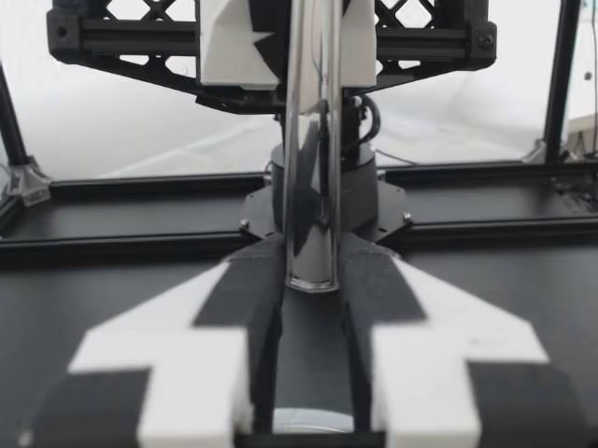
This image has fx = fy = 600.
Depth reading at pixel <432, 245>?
67.1 cm
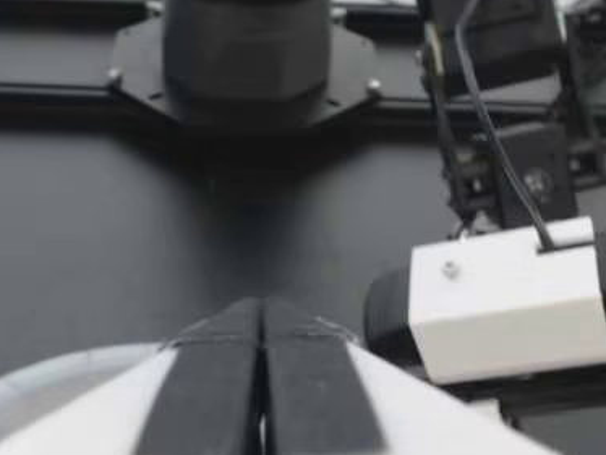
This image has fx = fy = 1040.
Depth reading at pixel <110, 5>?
88.6 cm
